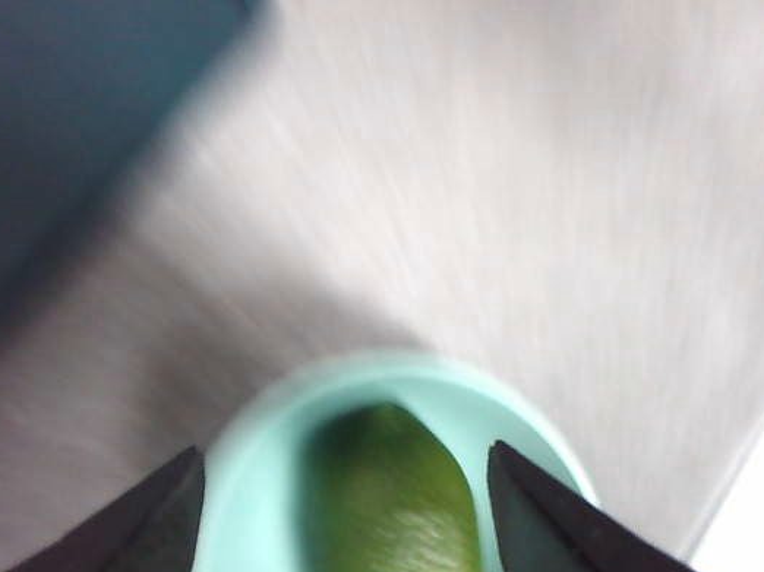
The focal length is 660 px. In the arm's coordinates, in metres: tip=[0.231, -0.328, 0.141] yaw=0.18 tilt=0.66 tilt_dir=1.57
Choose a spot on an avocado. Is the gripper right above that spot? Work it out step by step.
Avocado: pixel (397, 539)
Spot straight below the gripper: (313, 479)
Error right in the picture ~ 0.021 m
Error up in the picture ~ -0.017 m
Picture right, in the arm's axes = (cos(yaw), sin(yaw)) = (cos(0.18), sin(0.18)) = (0.984, 0.179)
Picture up, in the arm's axes = (-sin(yaw), cos(yaw)) = (-0.179, 0.984)
Move = error right * picture right + error up * picture up = 0.021 * (0.984, 0.179) + (-0.017) * (-0.179, 0.984) = (0.024, -0.013) m
Target = tip + move = (0.231, -0.328) + (0.024, -0.013) = (0.255, -0.341) m
Distance to move = sqrt(0.024**2 + (-0.013)**2) = 0.027 m
Lined up (within 0.02 m)? 0.027 >= 0.02, so no
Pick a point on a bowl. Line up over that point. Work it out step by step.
Bowl: pixel (237, 539)
Spot straight below the gripper: (313, 479)
Error right in the picture ~ -0.023 m
Error up in the picture ~ -0.018 m
Picture right, in the arm's axes = (cos(yaw), sin(yaw)) = (cos(0.18), sin(0.18)) = (0.984, 0.179)
Picture up, in the arm's axes = (-sin(yaw), cos(yaw)) = (-0.179, 0.984)
Move = error right * picture right + error up * picture up = -0.023 * (0.984, 0.179) + (-0.018) * (-0.179, 0.984) = (-0.019, -0.022) m
Target = tip + move = (0.231, -0.328) + (-0.019, -0.022) = (0.212, -0.350) m
Distance to move = sqrt((-0.019)**2 + (-0.022)**2) = 0.029 m
Lined up already (within 0.02 m)? 0.029 >= 0.02, so no
